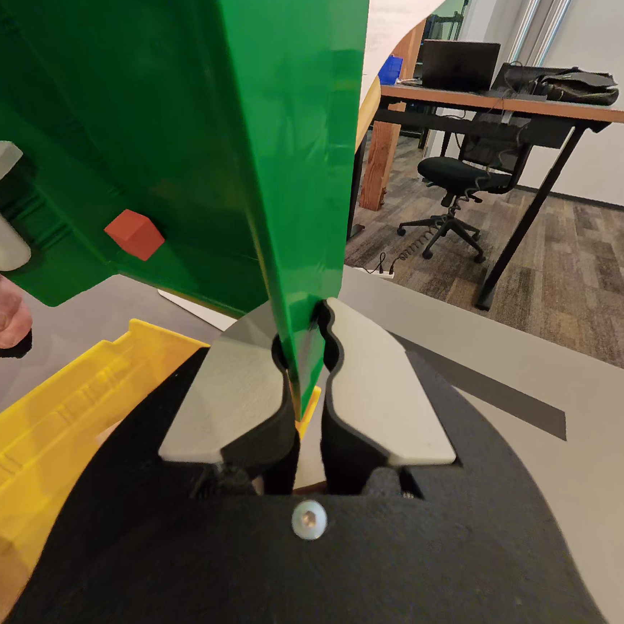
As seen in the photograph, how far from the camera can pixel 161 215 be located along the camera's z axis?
0.695 feet

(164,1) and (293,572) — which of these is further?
(164,1)

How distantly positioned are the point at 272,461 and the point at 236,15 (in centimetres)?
8.7

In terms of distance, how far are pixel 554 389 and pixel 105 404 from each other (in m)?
0.551

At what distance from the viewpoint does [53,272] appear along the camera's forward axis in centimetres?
20.1

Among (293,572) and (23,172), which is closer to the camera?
(293,572)

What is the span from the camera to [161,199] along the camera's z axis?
0.646 feet

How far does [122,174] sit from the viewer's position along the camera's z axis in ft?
0.651

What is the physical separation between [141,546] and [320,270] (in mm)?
93

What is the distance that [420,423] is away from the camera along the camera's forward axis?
0.229 feet

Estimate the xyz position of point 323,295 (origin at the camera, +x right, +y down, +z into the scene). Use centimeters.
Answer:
(0.5, -0.7, 12.7)

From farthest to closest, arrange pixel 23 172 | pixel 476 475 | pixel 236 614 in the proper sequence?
pixel 23 172 > pixel 476 475 > pixel 236 614

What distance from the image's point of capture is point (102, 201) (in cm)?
20.6

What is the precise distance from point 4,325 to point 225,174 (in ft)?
0.605

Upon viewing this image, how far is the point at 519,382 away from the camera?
407 mm

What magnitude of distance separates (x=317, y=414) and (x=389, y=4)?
54.2cm

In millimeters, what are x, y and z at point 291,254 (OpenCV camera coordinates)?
(-6, -16, 82)

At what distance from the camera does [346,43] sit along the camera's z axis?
0.083 metres

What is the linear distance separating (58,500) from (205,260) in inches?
10.15

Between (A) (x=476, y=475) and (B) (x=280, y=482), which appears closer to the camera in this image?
(A) (x=476, y=475)

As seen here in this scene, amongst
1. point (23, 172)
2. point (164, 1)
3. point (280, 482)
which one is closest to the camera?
point (164, 1)

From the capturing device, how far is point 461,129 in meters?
1.315

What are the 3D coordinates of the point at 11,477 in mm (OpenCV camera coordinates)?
(-233, 128, 218)
